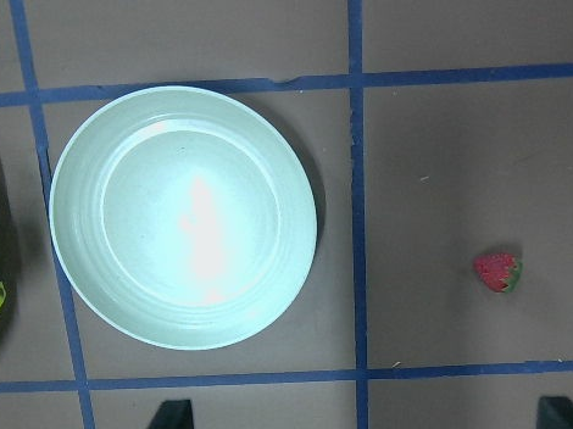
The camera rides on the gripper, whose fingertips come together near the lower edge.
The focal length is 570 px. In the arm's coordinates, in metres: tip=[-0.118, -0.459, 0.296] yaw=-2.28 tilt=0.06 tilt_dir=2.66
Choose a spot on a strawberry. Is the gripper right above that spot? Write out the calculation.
Strawberry: pixel (499, 269)
Where the gripper would land: (341, 221)
Offset right in the picture ~ 0.120 m
Offset up in the picture ~ -0.035 m
Picture right, in the arm's axes = (cos(yaw), sin(yaw)) = (cos(-2.28), sin(-2.28)) = (-0.651, -0.759)
Picture up, in the arm's axes = (-sin(yaw), cos(yaw)) = (0.759, -0.651)
Move = offset right * picture right + offset up * picture up = 0.120 * (-0.651, -0.759) + (-0.035) * (0.759, -0.651) = (-0.105, -0.068) m
Target = tip + move = (-0.118, -0.459) + (-0.105, -0.068) = (-0.223, -0.527) m
Distance to move = sqrt((-0.105)**2 + (-0.068)**2) = 0.125 m
Lined up (within 0.02 m)? 0.125 >= 0.02, so no
